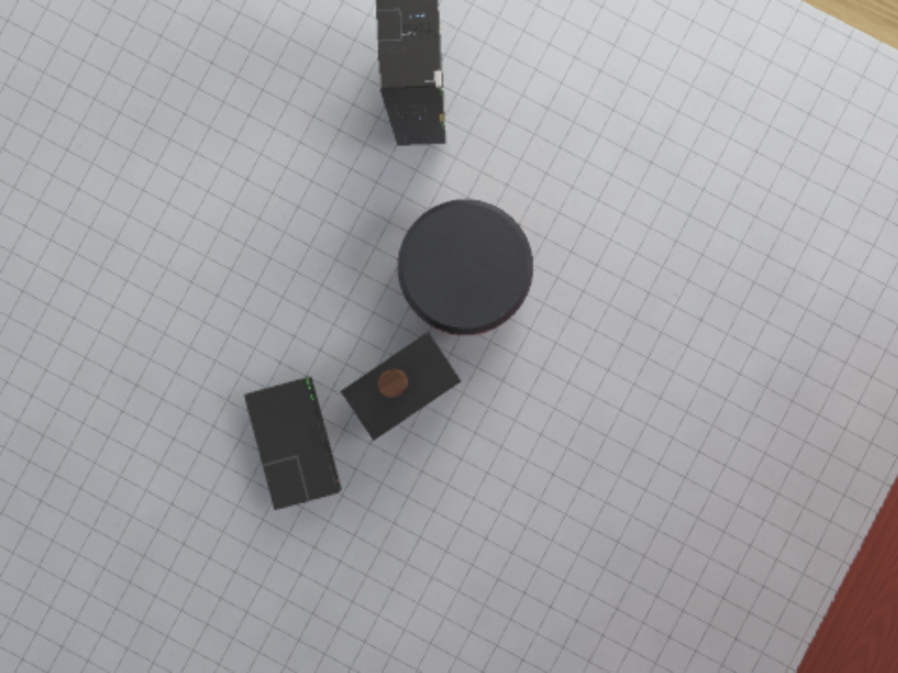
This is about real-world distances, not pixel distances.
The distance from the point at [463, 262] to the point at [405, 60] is 0.126 m.
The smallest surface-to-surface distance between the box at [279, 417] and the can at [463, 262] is 0.080 m.
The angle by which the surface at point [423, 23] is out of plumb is 90 degrees.
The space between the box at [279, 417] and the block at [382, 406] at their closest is 0.022 m.
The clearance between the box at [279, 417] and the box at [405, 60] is 0.163 m.
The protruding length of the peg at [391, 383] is 0.023 m.
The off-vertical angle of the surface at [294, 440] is 90 degrees.
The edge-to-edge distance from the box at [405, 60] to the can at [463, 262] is 0.044 m.
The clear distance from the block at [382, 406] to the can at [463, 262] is 0.005 m.
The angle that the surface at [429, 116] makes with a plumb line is 0 degrees.
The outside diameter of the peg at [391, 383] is 0.016 m.
